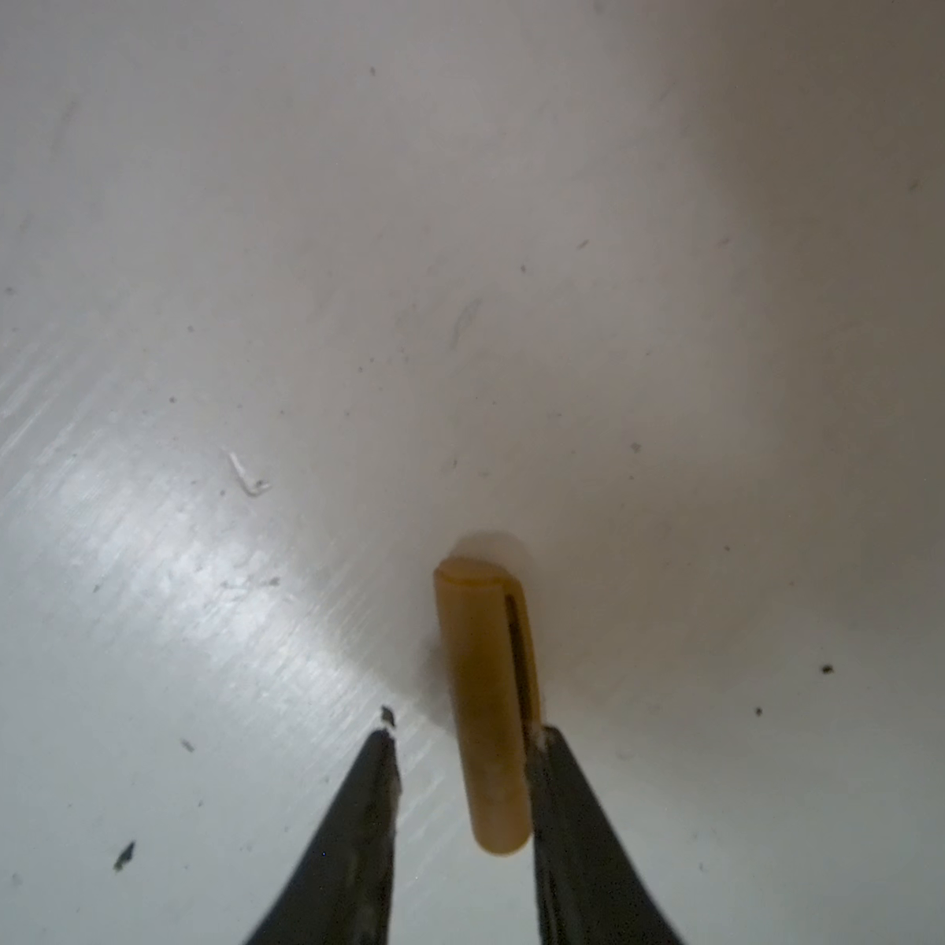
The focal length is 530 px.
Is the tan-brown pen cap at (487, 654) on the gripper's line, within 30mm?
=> yes
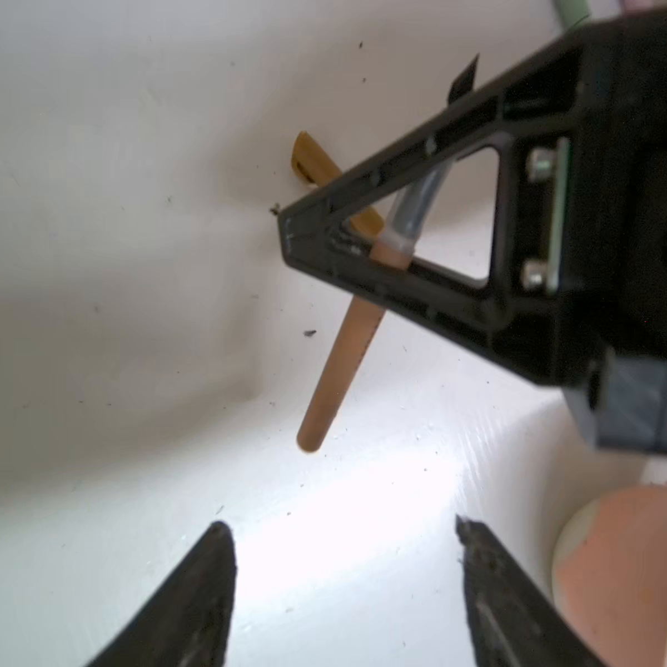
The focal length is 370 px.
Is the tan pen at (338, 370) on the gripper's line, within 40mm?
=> yes
